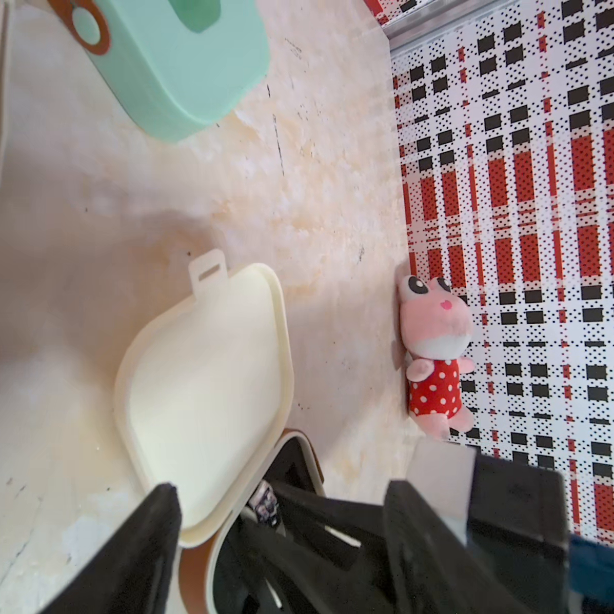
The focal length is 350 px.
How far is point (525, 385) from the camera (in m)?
0.553
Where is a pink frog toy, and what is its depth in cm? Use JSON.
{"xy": [435, 317], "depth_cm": 44.3}
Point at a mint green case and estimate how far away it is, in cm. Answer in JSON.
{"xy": [185, 58], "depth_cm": 15.5}
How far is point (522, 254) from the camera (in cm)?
53.3
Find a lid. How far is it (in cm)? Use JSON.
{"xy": [205, 373], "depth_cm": 18.3}
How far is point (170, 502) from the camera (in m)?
0.089
